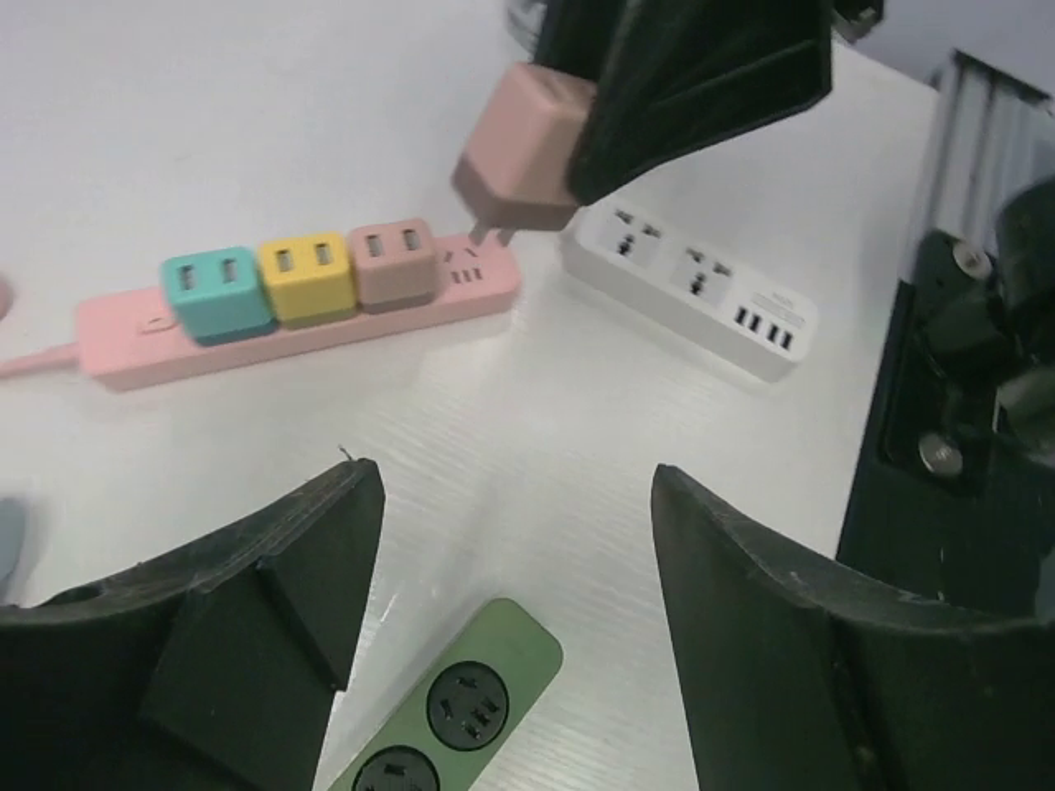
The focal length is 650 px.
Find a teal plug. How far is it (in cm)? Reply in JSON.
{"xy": [215, 289], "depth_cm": 28.8}
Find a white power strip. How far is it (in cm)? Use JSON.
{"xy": [709, 297], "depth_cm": 38.7}
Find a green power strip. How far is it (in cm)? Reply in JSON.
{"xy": [485, 683], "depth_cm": 29.0}
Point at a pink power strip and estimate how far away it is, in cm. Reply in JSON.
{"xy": [134, 346], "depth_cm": 31.8}
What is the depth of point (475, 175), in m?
0.20
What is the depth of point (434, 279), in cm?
33.3
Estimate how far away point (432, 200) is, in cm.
41.3
